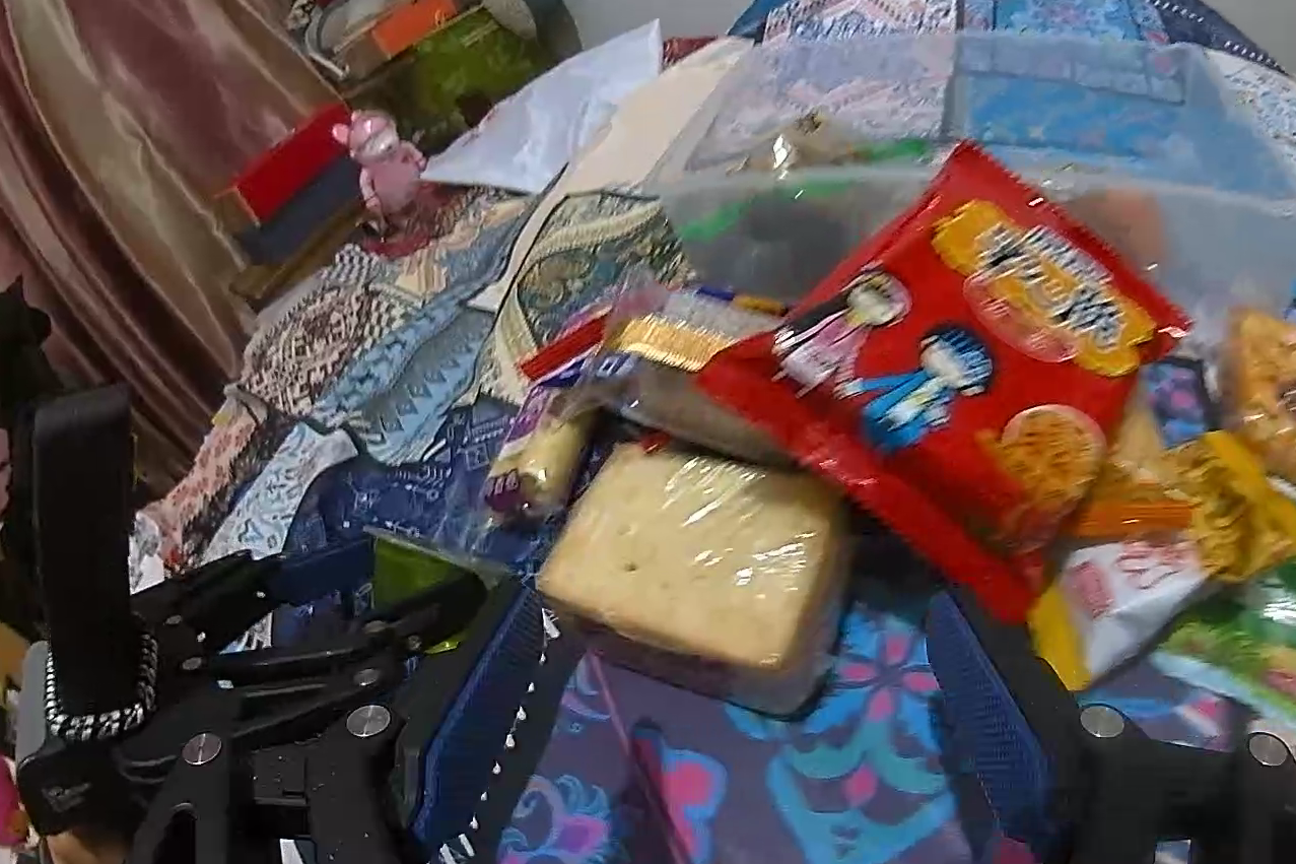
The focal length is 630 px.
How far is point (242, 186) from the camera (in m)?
0.75
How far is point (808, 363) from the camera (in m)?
0.14
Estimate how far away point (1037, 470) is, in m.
0.13
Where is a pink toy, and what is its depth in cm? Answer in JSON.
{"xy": [383, 155], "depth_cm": 85.0}
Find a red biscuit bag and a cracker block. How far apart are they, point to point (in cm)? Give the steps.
Red biscuit bag: pixel (963, 364), depth ≈ 13.7 cm
Cracker block: pixel (699, 562), depth ≈ 15.6 cm
Difference in the image plane ≈ 7.8 cm
Depth difference = 15.6 - 13.7 = 1.9 cm
Total distance = √(difference in the image plane² + depth difference²) = √(7.8² + 1.9²) = 8.0 cm
